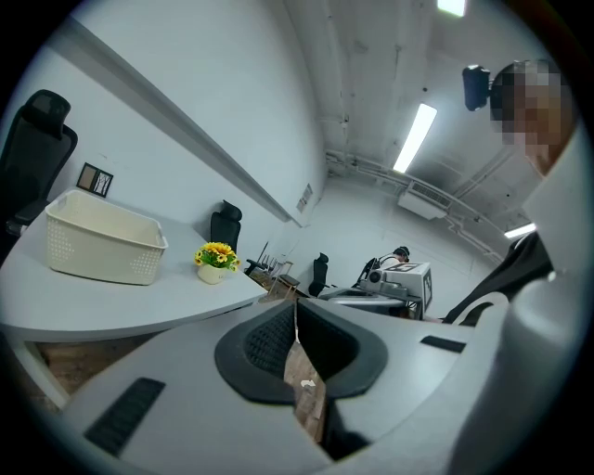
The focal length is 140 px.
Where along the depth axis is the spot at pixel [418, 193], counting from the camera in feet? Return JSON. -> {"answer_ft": 6.6}
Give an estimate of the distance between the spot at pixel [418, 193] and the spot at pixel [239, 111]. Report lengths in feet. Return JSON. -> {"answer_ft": 9.5}
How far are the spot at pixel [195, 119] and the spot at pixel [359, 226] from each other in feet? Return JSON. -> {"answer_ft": 10.0}
